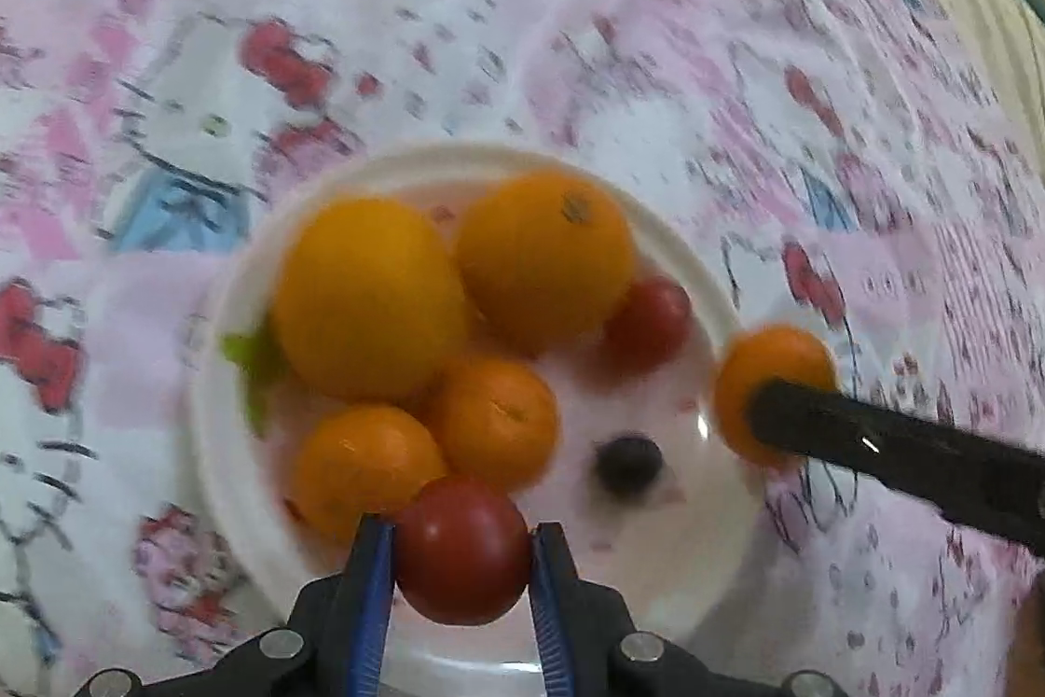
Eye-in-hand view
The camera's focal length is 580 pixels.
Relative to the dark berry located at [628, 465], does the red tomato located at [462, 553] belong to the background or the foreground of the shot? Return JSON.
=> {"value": "the foreground"}
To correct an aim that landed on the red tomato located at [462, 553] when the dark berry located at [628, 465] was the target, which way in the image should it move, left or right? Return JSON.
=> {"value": "right"}
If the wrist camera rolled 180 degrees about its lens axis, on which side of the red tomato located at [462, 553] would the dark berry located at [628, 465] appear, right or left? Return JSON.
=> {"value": "left"}
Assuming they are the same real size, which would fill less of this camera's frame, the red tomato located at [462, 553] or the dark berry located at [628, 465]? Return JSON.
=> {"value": "the dark berry"}
